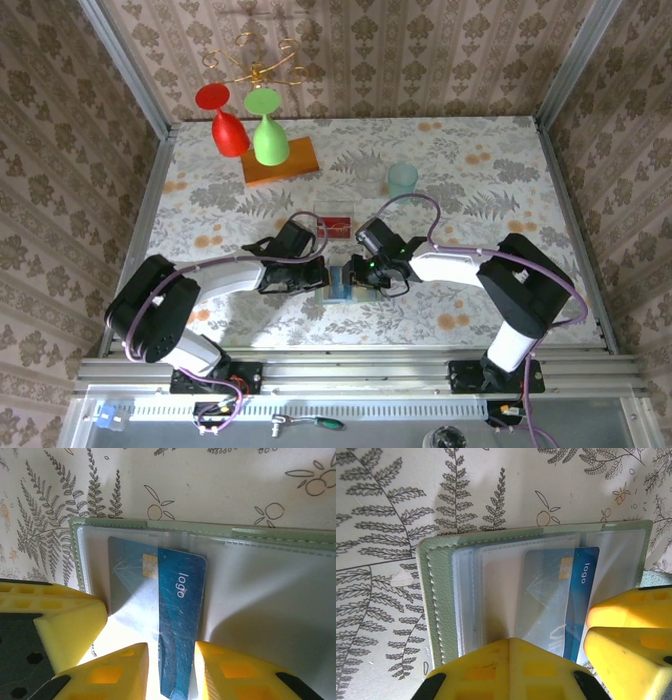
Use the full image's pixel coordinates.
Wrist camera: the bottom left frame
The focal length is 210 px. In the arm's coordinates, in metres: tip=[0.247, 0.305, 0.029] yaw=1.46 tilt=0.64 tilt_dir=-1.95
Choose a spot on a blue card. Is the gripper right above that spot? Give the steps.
Blue card: pixel (181, 590)
Where the gripper would land: (184, 640)
Offset right in the picture ≈ -0.001 m
Offset up in the picture ≈ 0.027 m
Picture right, in the arm's axes = (cos(yaw), sin(yaw)) = (cos(1.46), sin(1.46)) = (0.111, 0.994)
Picture up, in the arm's axes = (-sin(yaw), cos(yaw)) = (-0.994, 0.111)
Move = offset right × picture right + offset up × picture up = -0.001 × (0.111, 0.994) + 0.027 × (-0.994, 0.111) = (-0.027, 0.002) m
New position = tip + move = (0.247, 0.305) + (-0.027, 0.002) = (0.220, 0.307) m
Length of the move = √((-0.027)² + 0.002²) = 0.027 m
Lined up (within 0.02 m)? 0.027 ≥ 0.02, so no
